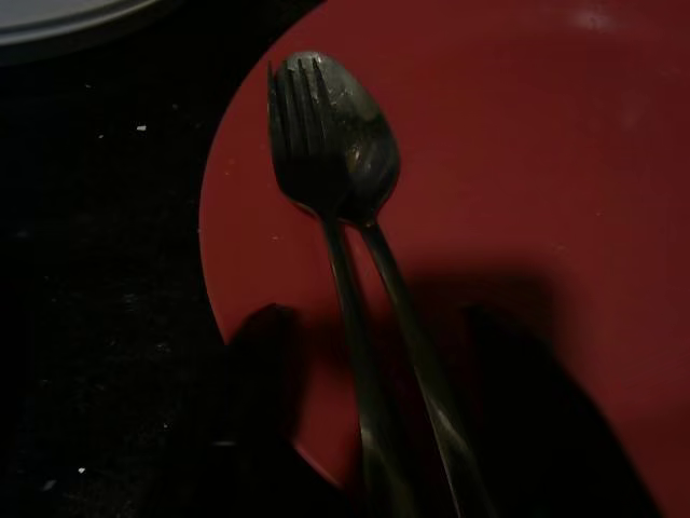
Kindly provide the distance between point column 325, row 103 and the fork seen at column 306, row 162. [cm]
2.1 cm

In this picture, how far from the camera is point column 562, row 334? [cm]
11.6 cm

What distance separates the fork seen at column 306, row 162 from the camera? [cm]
12.4 cm

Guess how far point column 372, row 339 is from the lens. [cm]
10.1 cm

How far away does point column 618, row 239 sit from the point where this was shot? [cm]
12.8 cm

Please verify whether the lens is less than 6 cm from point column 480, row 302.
no

